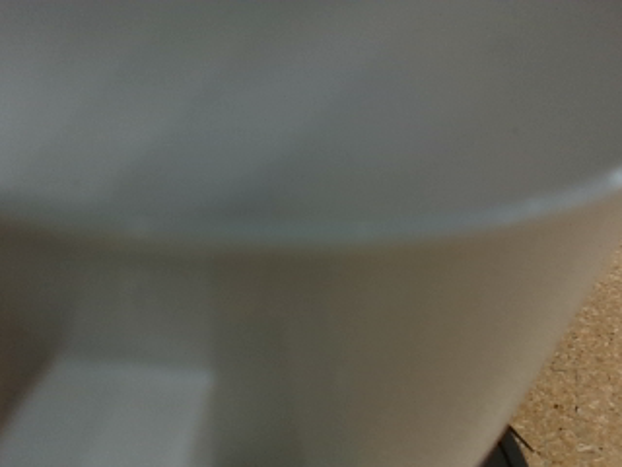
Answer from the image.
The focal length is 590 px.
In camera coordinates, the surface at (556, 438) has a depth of 189 millimetres.
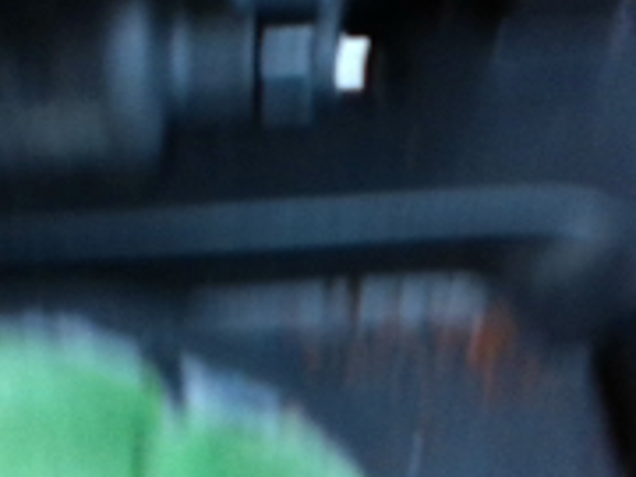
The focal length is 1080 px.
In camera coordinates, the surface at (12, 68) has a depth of 82 millimetres.
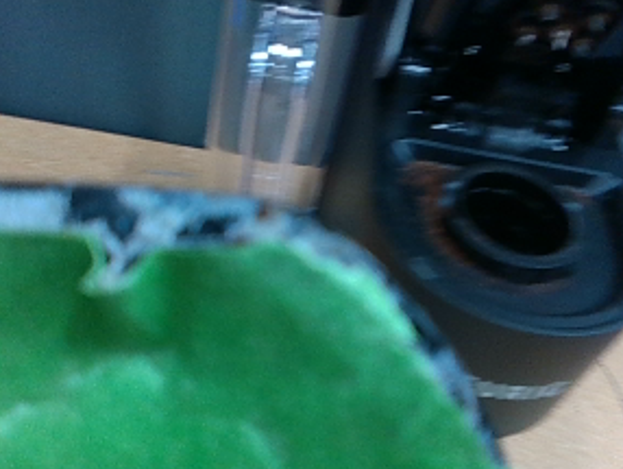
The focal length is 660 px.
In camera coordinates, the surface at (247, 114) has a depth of 346 millimetres.
